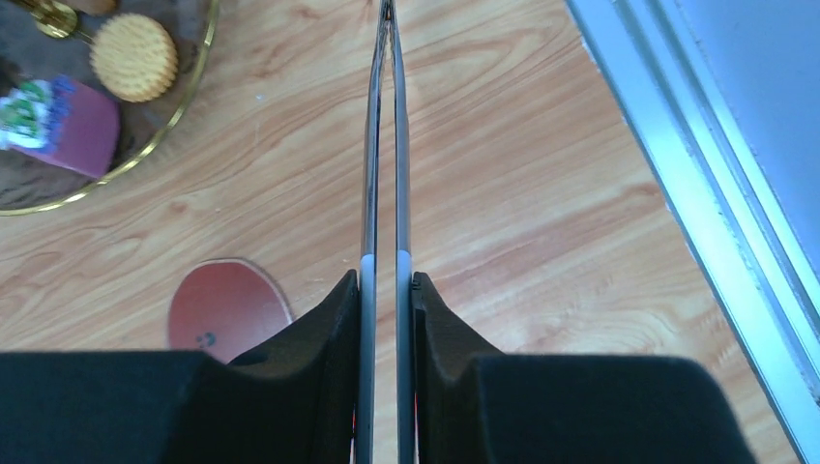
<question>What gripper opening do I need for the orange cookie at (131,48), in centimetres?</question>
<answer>About 4.9 centimetres.</answer>
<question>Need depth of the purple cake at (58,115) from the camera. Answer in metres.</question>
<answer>That's 0.212 metres.</answer>
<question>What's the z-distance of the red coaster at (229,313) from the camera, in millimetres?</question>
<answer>Roughly 249 millimetres.</answer>
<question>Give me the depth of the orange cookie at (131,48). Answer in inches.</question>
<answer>Around 9.3 inches.</answer>
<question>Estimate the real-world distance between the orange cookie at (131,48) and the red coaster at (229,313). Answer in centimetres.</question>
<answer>That's roughly 16.3 centimetres.</answer>
